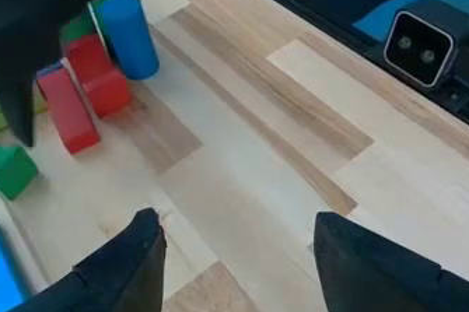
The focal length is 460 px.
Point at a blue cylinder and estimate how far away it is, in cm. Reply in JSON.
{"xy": [119, 10], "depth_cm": 32.0}
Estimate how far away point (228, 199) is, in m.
0.288
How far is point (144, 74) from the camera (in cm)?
35.8
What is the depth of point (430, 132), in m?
0.297
